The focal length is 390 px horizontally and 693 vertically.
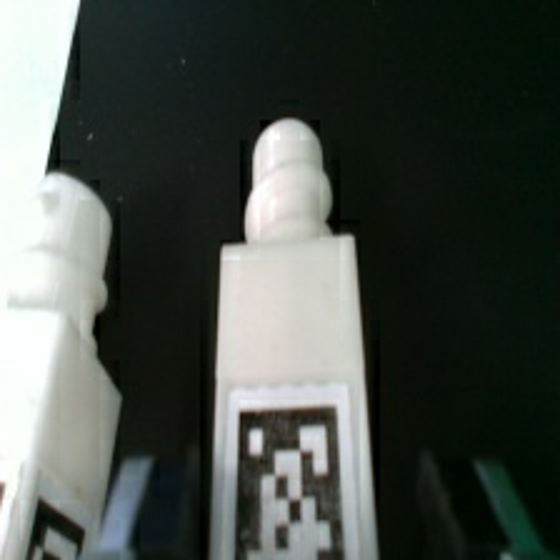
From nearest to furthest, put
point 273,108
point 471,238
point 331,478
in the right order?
point 331,478 → point 471,238 → point 273,108

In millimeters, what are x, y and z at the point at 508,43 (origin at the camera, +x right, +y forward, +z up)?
(84, 148, 49)

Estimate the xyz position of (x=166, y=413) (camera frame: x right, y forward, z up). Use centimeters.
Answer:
(-3.4, 11.3, -2.2)

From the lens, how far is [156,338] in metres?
0.12

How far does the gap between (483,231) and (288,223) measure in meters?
0.07

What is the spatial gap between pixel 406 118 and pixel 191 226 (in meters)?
0.08

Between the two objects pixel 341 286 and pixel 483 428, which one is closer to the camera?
pixel 341 286

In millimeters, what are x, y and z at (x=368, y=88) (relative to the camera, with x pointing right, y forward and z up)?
(31, 145, 39)

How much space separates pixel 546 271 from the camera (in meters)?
0.12

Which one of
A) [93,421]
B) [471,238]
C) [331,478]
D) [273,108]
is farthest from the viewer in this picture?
[273,108]

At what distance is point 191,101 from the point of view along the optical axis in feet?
0.49

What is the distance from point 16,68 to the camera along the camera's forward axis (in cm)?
15.8

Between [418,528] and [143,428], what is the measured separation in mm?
75

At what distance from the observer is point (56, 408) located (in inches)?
3.40

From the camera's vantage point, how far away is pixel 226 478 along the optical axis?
0.07m

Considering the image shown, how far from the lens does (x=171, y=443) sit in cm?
11.0

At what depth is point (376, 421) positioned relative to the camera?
109mm

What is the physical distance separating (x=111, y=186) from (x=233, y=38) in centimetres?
5.7

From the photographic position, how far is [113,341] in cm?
12.0

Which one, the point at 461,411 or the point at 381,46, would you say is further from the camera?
the point at 381,46

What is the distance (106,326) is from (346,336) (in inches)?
3.09

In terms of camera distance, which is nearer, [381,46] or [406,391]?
[406,391]

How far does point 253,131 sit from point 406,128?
54 millimetres
